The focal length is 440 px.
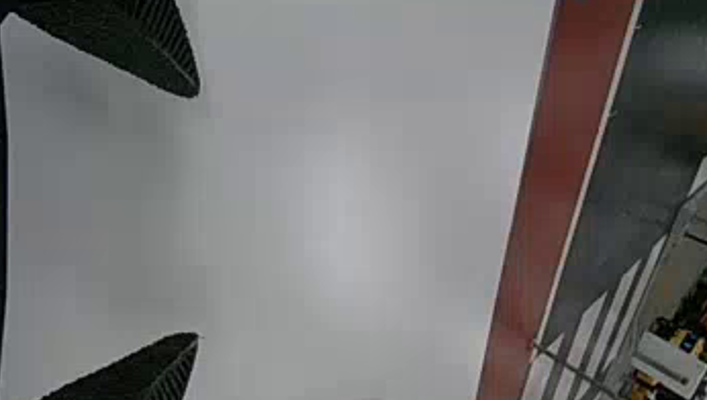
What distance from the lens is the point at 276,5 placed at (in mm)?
221

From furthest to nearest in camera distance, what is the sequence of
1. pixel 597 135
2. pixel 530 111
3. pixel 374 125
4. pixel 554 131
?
1. pixel 597 135
2. pixel 554 131
3. pixel 530 111
4. pixel 374 125

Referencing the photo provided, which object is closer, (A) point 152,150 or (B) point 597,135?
(A) point 152,150

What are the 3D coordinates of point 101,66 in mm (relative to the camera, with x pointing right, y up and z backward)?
(-101, 54, -184)

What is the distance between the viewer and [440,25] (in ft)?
0.98

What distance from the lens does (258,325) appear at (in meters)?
0.29

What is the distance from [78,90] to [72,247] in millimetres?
70

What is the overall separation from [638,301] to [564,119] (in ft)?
15.50

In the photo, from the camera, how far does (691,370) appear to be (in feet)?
19.96

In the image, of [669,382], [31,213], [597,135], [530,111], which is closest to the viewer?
[31,213]

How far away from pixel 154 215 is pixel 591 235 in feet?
12.15

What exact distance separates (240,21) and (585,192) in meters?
3.15

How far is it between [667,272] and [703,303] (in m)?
3.00

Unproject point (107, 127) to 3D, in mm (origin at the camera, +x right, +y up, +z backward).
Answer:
(-104, 31, -193)

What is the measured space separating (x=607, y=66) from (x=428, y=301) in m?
2.57

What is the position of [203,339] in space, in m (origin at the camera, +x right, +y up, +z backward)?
(-0.089, -0.084, -0.266)

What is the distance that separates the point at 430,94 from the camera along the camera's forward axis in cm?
31.8

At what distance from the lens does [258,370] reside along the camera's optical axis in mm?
306

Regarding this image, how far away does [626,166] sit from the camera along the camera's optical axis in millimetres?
3295

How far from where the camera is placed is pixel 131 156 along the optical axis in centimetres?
20.4

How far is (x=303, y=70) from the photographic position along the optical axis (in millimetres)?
244

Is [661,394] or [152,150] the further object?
[661,394]

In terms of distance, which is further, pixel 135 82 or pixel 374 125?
pixel 374 125
